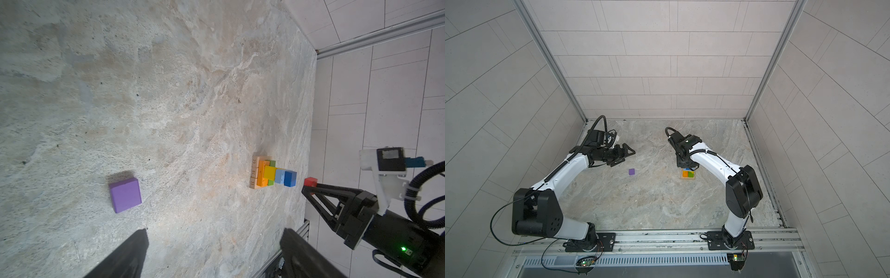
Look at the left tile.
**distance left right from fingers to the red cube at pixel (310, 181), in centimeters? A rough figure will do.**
right by 20 cm

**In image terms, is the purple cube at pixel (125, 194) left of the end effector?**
yes

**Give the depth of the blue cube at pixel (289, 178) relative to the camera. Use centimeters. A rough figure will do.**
around 34 cm

